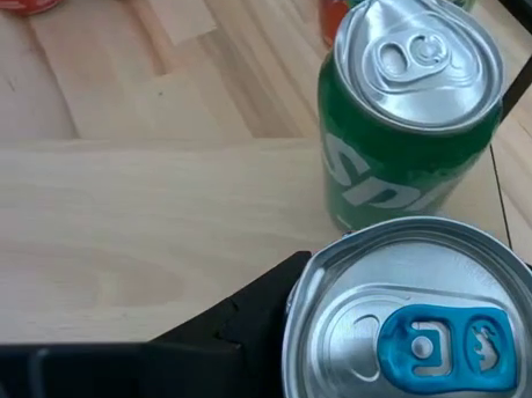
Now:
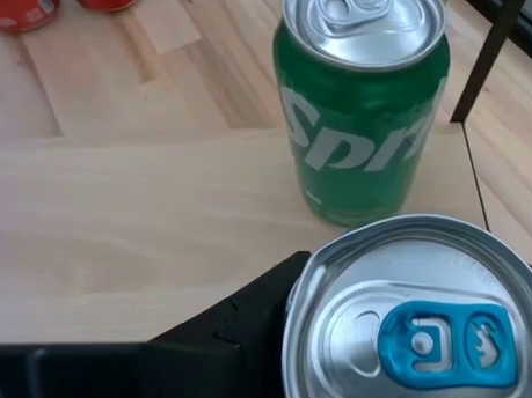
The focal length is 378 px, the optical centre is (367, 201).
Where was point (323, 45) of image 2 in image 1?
[380, 102]
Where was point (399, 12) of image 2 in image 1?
[457, 65]
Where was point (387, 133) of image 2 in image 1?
[434, 185]
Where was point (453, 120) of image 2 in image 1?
hidden
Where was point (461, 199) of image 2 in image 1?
[486, 221]
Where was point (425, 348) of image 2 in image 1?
moved
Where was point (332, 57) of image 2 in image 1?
[388, 117]
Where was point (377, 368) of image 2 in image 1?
moved
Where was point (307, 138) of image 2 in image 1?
[350, 180]
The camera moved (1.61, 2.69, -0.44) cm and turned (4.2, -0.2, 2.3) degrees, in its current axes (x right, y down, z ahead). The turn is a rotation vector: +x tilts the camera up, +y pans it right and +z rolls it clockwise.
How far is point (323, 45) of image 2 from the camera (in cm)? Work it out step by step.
Same point in image 1: (380, 102)
Lens distortion: small
Corrected for the turn = (380, 102) rotated by (-4.2, 0.2, -2.3) degrees = (378, 131)
Shift in y = 131 − 45 = 86 px
Pixels from centre = 131 − 201 = -70 px
Depth = (focal length × move down − pixels from centre × move ahead) / shift = (378 × 2.69 − (-70) × (-0.44)) / 86 = (1016.82 − 30.8) / 86 = 986.02 / 86 = 11.5 cm
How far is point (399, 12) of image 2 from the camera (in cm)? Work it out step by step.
Same point in image 1: (457, 65)
Lens distortion: small
Corrected for the turn = (457, 65) rotated by (-4.2, 0.2, -2.3) degrees = (451, 92)
Shift in y = 92 − 12 = 80 px
Pixels from centre = 92 − 201 = -109 px
Depth = (focal length × move down − pixels from centre × move ahead) / shift = (378 × 2.69 − (-109) × (-0.44)) / 80 = (1016.82 − 47.96) / 80 = 968.86 / 80 = 12.1 cm
